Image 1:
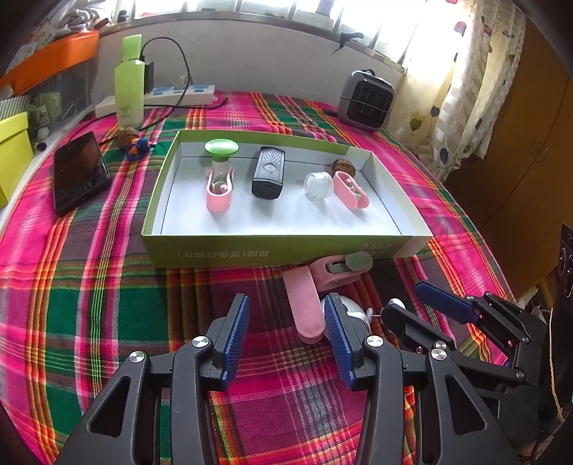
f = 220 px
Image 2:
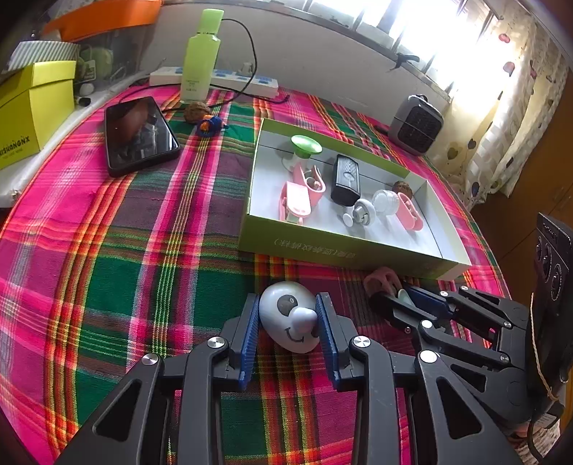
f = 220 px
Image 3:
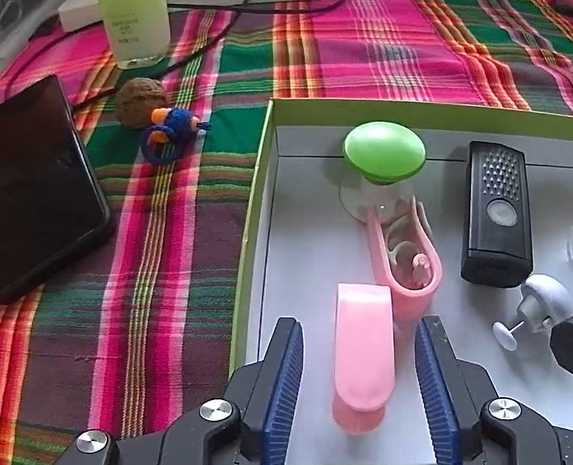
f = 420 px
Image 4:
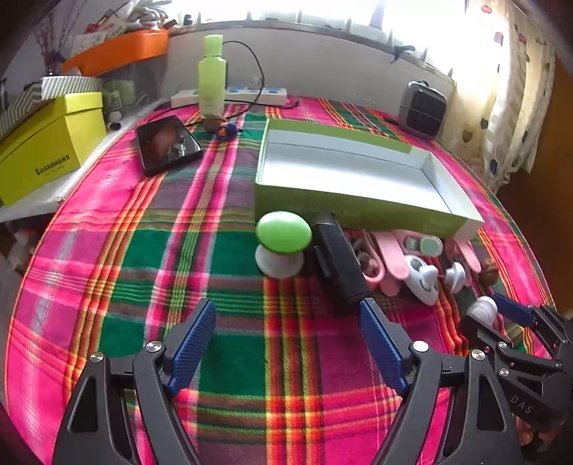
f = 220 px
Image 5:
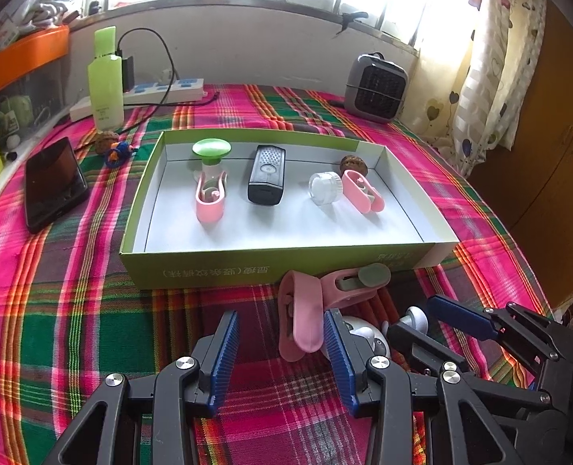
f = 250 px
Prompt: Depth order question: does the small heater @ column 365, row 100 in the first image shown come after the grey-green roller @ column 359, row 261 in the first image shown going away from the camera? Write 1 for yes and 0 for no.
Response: 1

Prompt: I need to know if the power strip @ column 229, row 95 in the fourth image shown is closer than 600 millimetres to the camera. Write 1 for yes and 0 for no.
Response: 1

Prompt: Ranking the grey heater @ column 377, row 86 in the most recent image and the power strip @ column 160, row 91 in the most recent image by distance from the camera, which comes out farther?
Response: grey heater

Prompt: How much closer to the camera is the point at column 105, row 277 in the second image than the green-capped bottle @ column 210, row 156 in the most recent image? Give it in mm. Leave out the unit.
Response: 79

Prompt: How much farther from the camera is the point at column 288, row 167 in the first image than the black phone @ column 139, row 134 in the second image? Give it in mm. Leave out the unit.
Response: 65

